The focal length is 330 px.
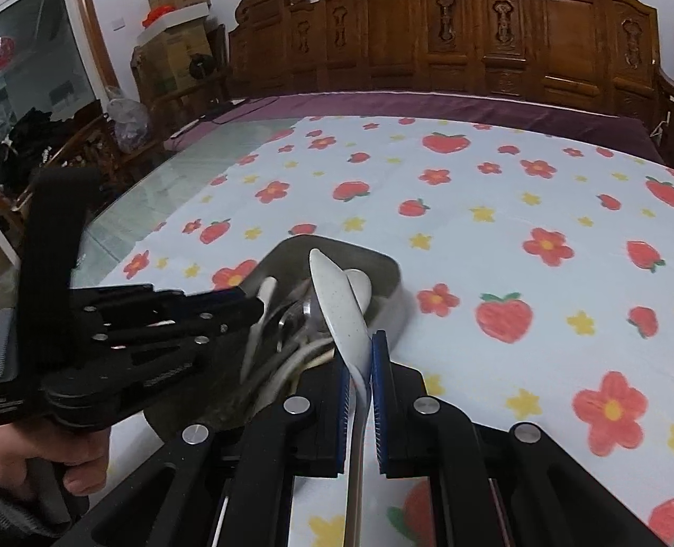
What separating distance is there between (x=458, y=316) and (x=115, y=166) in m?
1.55

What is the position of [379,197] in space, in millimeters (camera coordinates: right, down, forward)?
(53, -98, 408)

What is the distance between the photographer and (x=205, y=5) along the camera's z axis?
1355 millimetres

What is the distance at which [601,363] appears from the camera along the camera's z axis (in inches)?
7.35

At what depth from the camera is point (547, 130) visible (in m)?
0.69

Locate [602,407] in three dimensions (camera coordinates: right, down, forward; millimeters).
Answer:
(191, 102, 164)

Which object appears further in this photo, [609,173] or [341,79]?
[341,79]

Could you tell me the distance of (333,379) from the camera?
95 mm

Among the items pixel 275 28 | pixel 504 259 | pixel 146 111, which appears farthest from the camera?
pixel 146 111

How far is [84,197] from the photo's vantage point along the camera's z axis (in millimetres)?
93

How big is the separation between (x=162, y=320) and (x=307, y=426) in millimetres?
153

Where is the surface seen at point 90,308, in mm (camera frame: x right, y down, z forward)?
(-142, 22, 147)

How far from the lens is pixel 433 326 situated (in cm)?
25.8

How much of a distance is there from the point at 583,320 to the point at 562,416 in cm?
9.2

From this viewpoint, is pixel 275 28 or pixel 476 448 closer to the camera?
pixel 476 448

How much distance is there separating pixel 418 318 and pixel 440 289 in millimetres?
37

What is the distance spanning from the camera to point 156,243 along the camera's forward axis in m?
0.47

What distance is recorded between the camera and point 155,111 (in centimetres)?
137.8

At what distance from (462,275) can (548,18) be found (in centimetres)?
111.3

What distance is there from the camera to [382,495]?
6.86 inches

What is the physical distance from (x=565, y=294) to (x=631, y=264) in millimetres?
103

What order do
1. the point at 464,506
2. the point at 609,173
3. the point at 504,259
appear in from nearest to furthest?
the point at 464,506, the point at 504,259, the point at 609,173

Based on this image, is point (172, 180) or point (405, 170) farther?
point (172, 180)
